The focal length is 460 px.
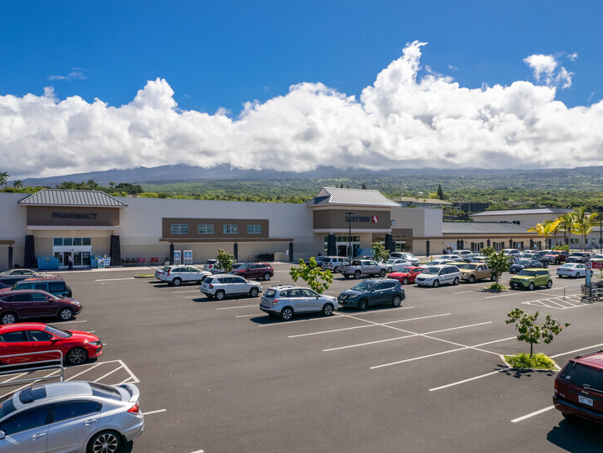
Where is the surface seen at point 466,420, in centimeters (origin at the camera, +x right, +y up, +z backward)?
(374, -439, -1044)

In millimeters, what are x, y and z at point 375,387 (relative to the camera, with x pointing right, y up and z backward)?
(1990, -4380, -12422)

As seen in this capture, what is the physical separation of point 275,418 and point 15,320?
15946 mm

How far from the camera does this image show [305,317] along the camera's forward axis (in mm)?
22660

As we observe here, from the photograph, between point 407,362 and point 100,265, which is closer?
point 407,362

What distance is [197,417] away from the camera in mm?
10308

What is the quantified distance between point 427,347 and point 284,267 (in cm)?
3608

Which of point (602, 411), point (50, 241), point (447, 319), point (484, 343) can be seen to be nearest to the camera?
point (602, 411)

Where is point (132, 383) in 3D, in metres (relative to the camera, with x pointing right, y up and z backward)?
(-4.75, -4.41, -12.68)

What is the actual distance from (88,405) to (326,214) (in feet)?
182

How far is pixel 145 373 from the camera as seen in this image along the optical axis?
44.2ft

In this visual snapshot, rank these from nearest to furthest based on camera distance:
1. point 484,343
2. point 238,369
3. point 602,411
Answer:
point 602,411 < point 238,369 < point 484,343

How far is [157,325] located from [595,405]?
54.2 ft

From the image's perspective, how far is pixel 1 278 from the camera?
2647cm

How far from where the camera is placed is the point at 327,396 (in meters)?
11.8

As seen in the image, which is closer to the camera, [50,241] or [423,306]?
[423,306]

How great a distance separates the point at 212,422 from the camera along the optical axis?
33.0 feet

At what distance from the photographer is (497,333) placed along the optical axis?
19.5 m

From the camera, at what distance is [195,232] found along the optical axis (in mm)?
56085

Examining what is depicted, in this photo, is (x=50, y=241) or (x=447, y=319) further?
(x=50, y=241)

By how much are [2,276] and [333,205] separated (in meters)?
41.8

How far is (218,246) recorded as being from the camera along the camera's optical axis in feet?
190

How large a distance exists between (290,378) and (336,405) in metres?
2.27
